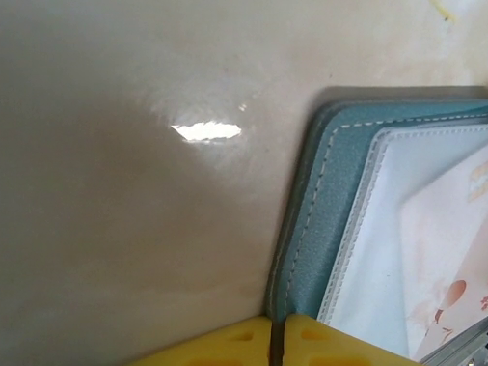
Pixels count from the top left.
Q1. What's the left/right, up/down, in/out move that gets the jaws onto the pale pink-white credit card @ 481,221? A rough figure will do.
A1. 6 cm to the right, 2 cm up, 2 cm forward

